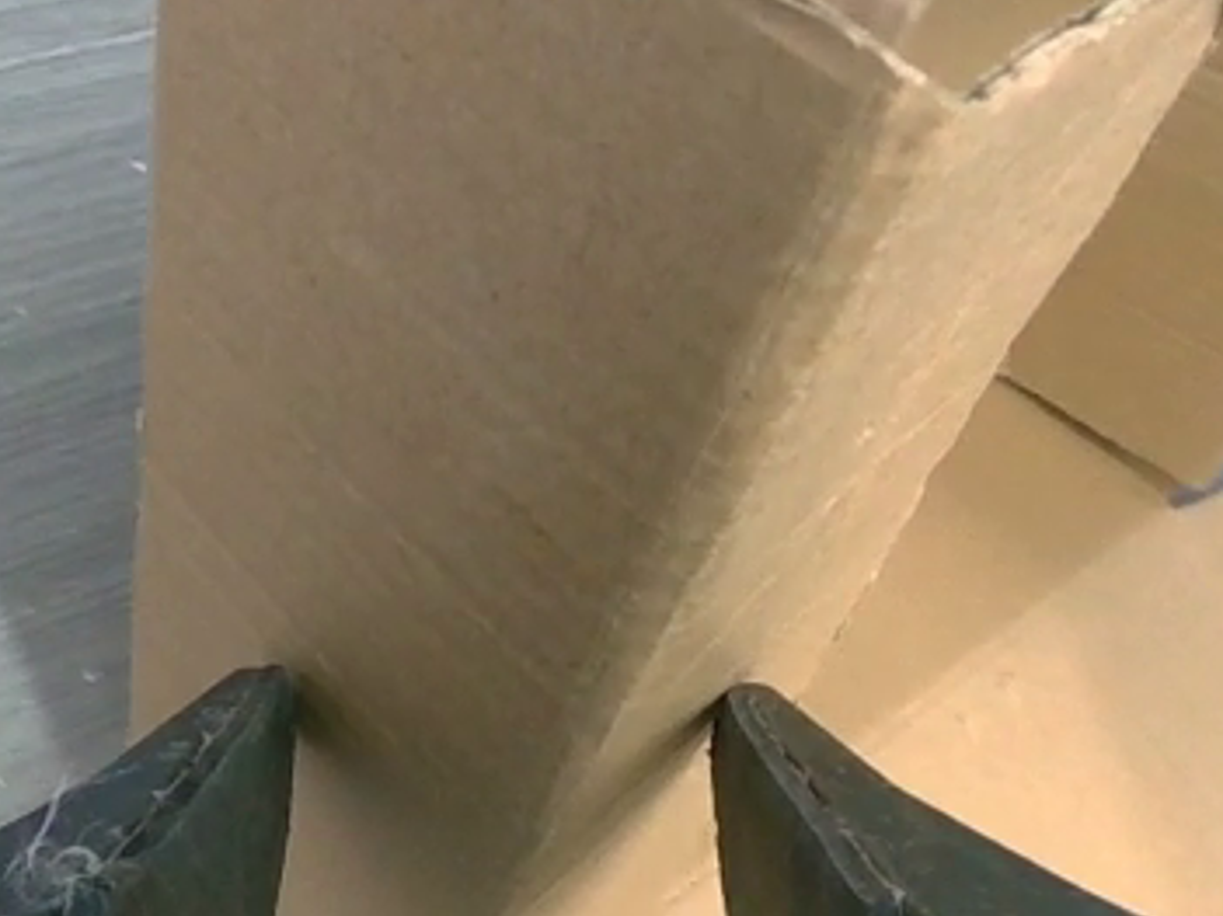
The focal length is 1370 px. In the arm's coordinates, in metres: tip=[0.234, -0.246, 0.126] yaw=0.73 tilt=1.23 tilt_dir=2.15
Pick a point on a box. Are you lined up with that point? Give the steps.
Box: pixel (736, 235)
Spot straight below the gripper: (490, 694)
Gap right in the image ≈ -0.016 m, after correcting for the viewing angle (in raw pixels, the point is right of the landing spot)
Gap up in the image ≈ 0.013 m
Image right, in the arm's axes = (cos(yaw), sin(yaw)) = (cos(0.73), sin(0.73)) = (0.745, 0.667)
Image up, in the arm's axes = (-sin(yaw), cos(yaw)) = (-0.667, 0.745)
Move = gap right · image right + gap up · image up = -0.016 · (0.745, 0.667) + 0.013 · (-0.667, 0.745) = (-0.021, -0.001) m
Target = tip + move = (0.234, -0.246) + (-0.021, -0.001) = (0.213, -0.247) m
Distance to move = √((-0.021)² + (-0.001)²) = 0.021 m
Lined up (within 0.02 m)? 0.021 ≥ 0.02, so no
